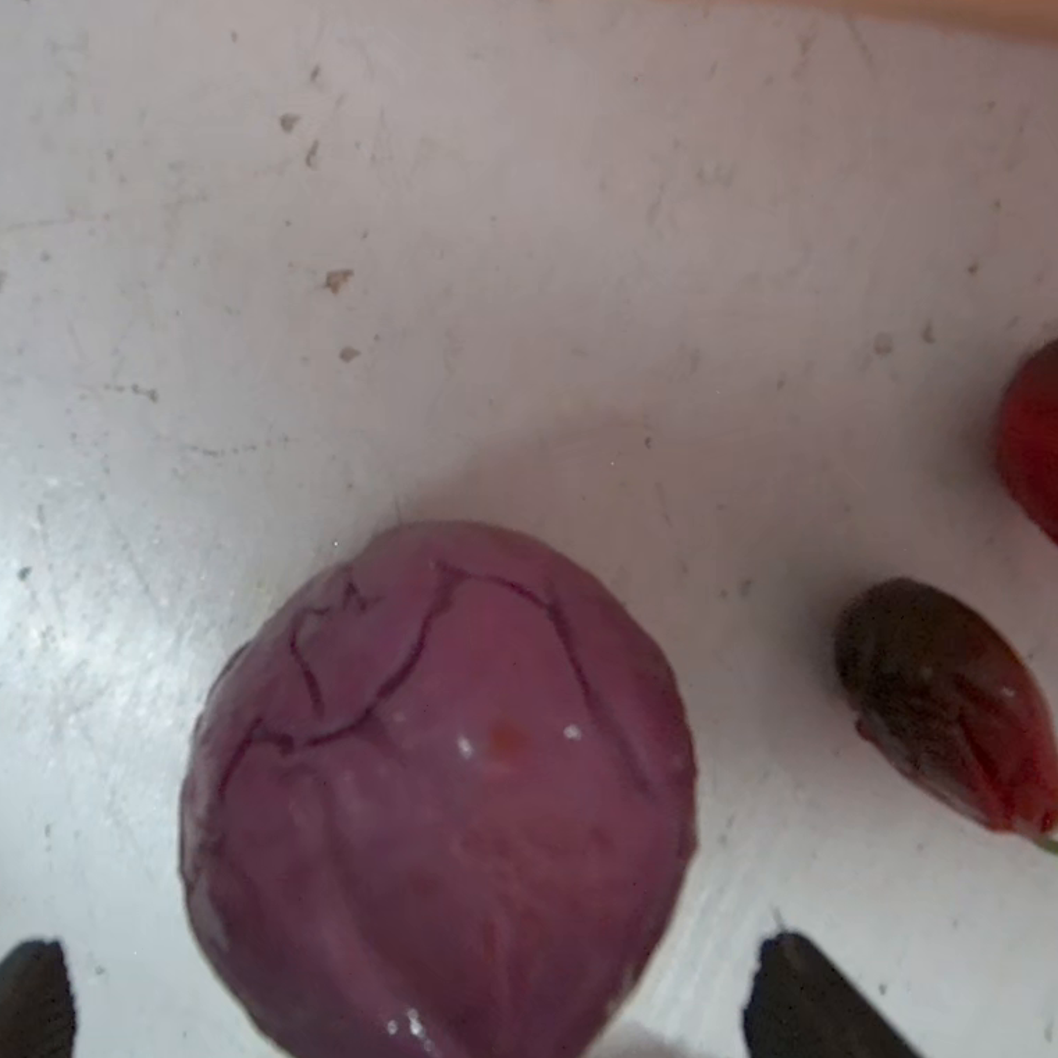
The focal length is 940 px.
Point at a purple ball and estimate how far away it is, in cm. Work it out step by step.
Pixel: (440, 782)
Edge pixels: (237, 1001), (697, 774)
Size in the image = sqrt((697 - 237)^2 + (1001 - 774)^2) = 513 px
Actual size: about 5.1 cm
Distance = focal length * actual size / size in the image = 940 * 5.1 / 513 = 9.3 cm
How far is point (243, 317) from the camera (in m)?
0.128
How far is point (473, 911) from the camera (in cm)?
8.6
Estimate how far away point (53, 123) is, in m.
0.124
